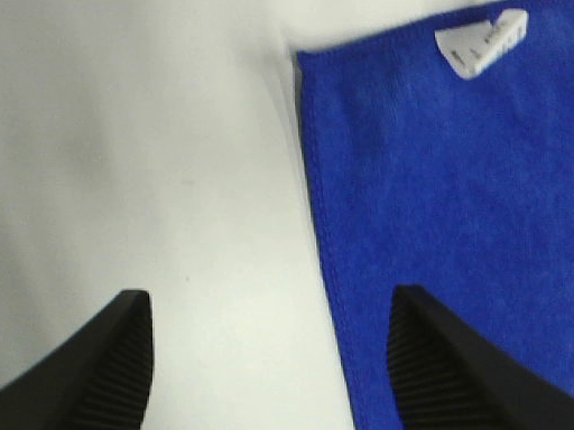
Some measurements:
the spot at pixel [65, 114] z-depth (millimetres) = 158
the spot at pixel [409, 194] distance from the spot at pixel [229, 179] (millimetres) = 72
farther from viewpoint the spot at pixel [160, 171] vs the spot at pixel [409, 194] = spot at pixel [409, 194]
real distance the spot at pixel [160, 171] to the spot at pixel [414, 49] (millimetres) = 100
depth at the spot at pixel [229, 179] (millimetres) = 183
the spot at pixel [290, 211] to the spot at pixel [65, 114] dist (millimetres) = 80
